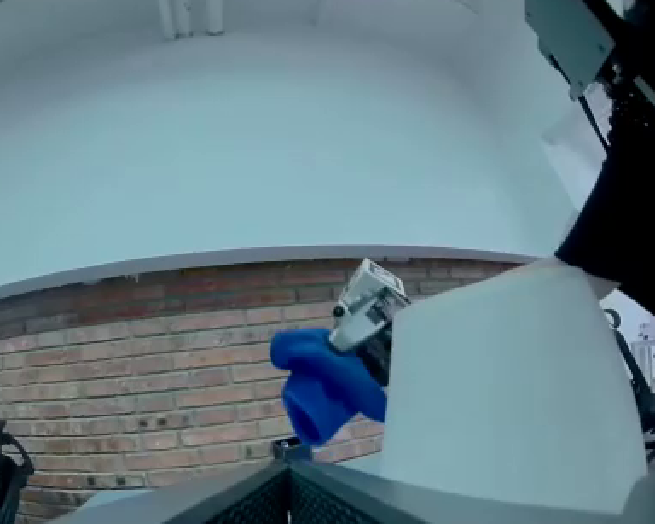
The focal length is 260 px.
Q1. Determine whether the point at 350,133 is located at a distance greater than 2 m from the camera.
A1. no

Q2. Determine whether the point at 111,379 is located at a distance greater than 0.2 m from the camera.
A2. yes

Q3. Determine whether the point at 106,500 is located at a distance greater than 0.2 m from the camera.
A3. yes

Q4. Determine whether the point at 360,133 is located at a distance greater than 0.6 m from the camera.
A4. yes

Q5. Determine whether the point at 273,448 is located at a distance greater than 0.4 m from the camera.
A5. yes

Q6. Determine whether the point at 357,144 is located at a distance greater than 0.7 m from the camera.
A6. yes

